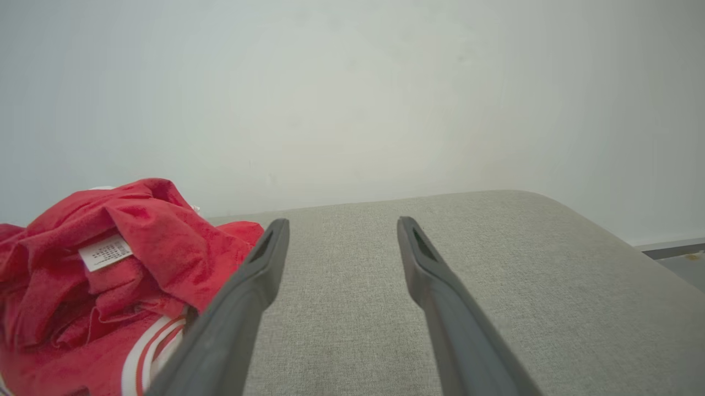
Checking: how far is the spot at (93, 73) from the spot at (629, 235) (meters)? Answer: 1.255 m
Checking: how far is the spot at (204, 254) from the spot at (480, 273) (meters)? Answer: 0.253 m
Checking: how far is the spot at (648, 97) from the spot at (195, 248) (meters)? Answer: 0.843 m
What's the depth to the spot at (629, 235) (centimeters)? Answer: 67.4 cm
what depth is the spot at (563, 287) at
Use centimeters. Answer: 24.7 cm
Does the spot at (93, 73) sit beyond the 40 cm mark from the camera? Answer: Yes
